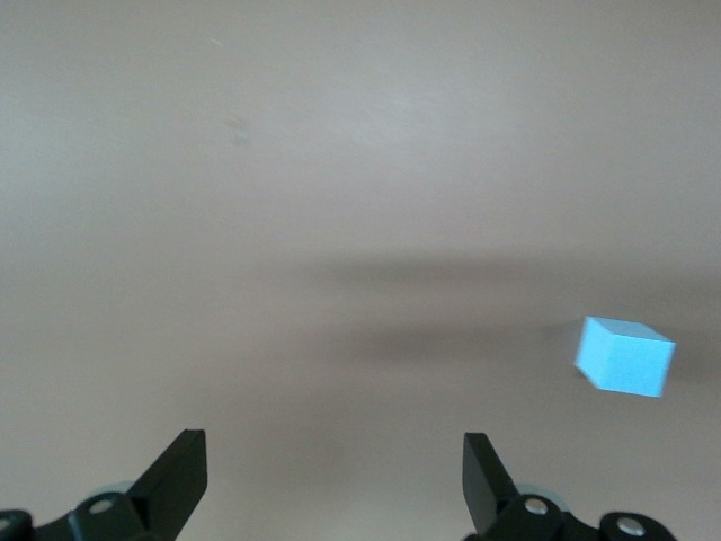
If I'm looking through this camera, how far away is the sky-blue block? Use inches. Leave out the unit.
16.9
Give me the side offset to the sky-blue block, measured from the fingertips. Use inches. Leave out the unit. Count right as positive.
10.6
